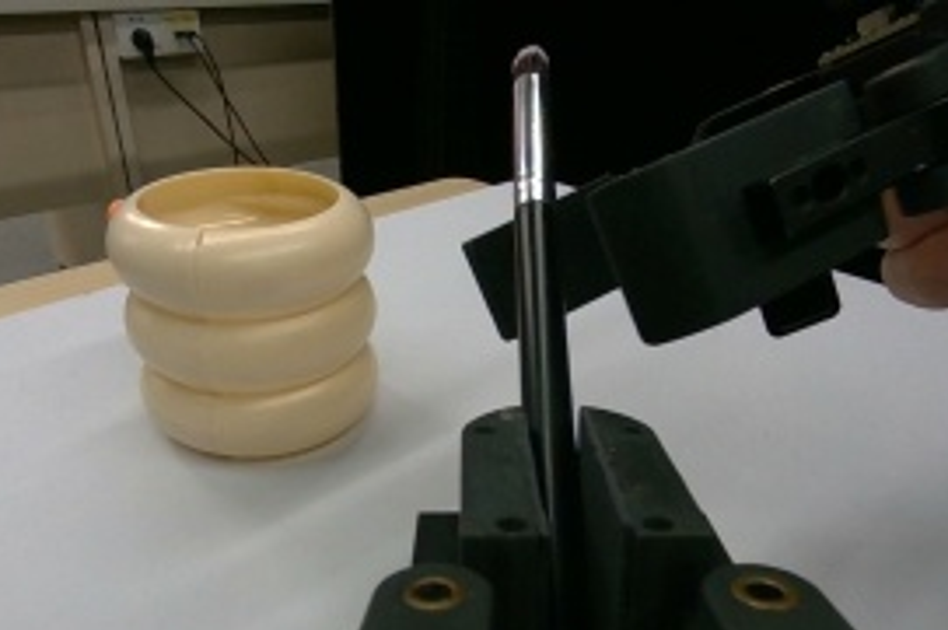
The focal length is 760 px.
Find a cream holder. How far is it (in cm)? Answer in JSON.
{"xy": [239, 243], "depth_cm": 26.3}
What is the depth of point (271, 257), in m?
0.266
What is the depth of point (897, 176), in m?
0.105
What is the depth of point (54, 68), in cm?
135.9
